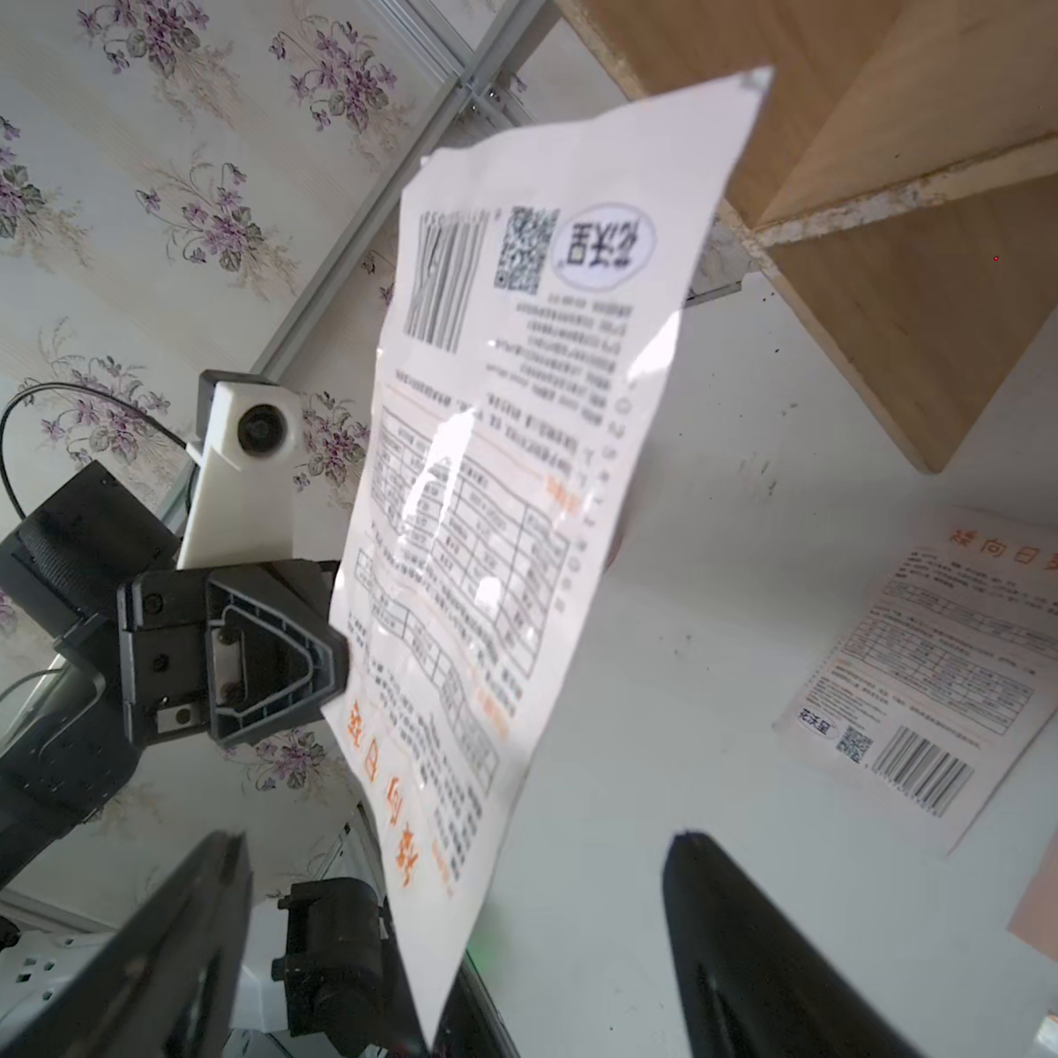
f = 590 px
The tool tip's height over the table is 308 mm.
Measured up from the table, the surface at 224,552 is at 348 mm.
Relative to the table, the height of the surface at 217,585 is 344 mm.
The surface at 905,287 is 110 mm above the table.
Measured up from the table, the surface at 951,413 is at 22 mm.
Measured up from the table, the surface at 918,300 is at 96 mm.
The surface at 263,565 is 332 mm above the table.
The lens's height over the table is 369 mm.
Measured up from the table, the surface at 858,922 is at 0 mm.
